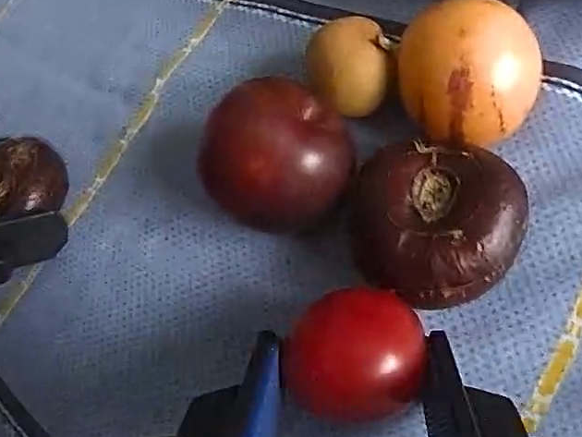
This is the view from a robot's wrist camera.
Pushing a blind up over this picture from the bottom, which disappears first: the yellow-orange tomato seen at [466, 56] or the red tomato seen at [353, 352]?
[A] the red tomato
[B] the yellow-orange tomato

[A]

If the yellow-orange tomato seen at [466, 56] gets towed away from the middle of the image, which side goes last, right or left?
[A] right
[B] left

[B]

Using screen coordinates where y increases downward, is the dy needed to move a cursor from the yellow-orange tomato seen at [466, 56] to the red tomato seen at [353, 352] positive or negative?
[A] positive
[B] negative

[A]

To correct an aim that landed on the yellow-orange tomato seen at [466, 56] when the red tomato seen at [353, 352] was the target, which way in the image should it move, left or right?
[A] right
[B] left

[B]

